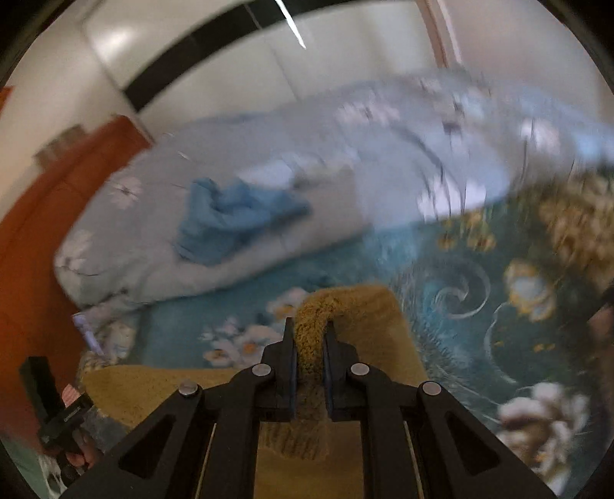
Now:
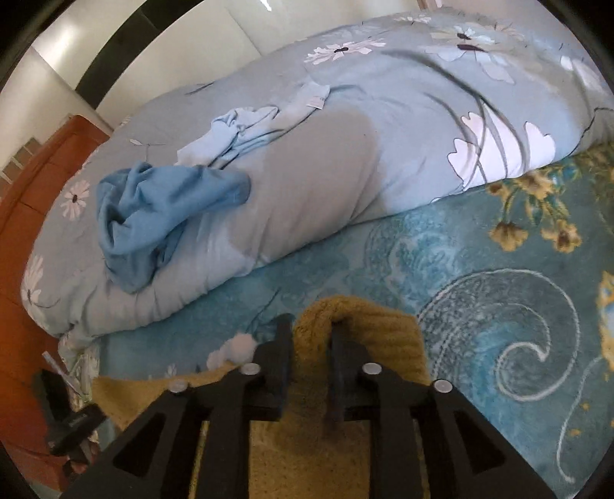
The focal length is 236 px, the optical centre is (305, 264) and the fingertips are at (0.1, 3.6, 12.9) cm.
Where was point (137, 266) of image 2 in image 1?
[222, 247]
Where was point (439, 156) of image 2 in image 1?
[412, 202]
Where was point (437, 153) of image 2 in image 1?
[411, 201]
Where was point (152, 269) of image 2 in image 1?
[233, 250]
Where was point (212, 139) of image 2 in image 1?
[278, 173]
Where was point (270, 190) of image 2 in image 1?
[323, 212]
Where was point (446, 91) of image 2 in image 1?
[424, 162]
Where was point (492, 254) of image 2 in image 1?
[435, 249]
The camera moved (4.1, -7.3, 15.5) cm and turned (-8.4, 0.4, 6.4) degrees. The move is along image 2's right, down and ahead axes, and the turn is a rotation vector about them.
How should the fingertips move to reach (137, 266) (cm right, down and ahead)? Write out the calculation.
Same point in image 1: (222, 247)
Lens distortion: too large to triangulate
Depth by eye ≈ 22.0 cm
Right of the camera ≈ -19.2 cm
Down from the camera ≈ 0.3 cm
From the fingertips = (right, down, depth) - fingertips = (-19.2, 0.3, 22.0) - (0.1, 3.6, 12.9) = (-19.3, -3.3, 9.1) cm
If I closed now, would that point be between the fingertips? no
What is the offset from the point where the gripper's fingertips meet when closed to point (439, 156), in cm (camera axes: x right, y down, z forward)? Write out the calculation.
Same point in image 1: (412, 202)
Lens distortion: too large to triangulate
Depth by eye ≈ 14.5 cm
Right of the camera ≈ 10.2 cm
Down from the camera ≈ -8.2 cm
From the fingertips = (right, down, depth) - fingertips = (10.2, -8.2, 14.5) - (0.1, 3.6, 12.9) = (10.1, -11.8, 1.6) cm
If I closed now, would that point be between the fingertips? no
